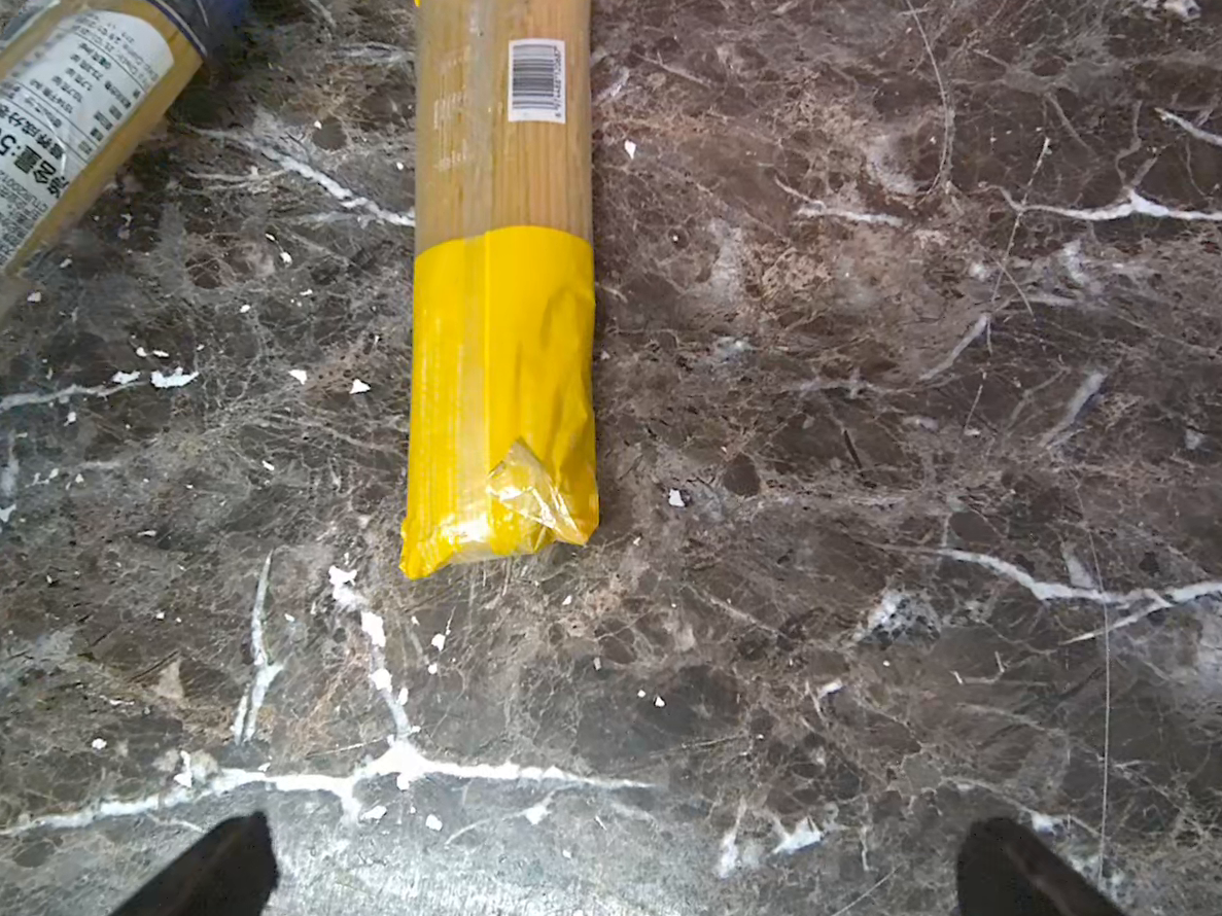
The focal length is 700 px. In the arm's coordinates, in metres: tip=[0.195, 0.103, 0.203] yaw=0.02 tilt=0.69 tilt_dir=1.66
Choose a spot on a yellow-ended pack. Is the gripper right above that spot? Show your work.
Yellow-ended pack: at (499, 444)
Where the gripper would land: (631, 700)
Error right in the image: about -0.049 m
Error up in the image: about 0.092 m
Image right, in the arm's axes = (cos(yaw), sin(yaw)) = (cos(0.02), sin(0.02)) = (1.000, 0.020)
Image up, in the arm's axes = (-sin(yaw), cos(yaw)) = (-0.020, 1.000)
Move = error right * image right + error up * image up = -0.049 * (1.000, 0.020) + 0.092 * (-0.020, 1.000) = (-0.051, 0.091) m
Goal = tip + move = (0.195, 0.103) + (-0.051, 0.091) = (0.144, 0.194) m
Length of the move = sqrt((-0.051)^2 + 0.091^2) = 0.104 m
Lined up (within 0.02 m)? 0.104 >= 0.02, so no
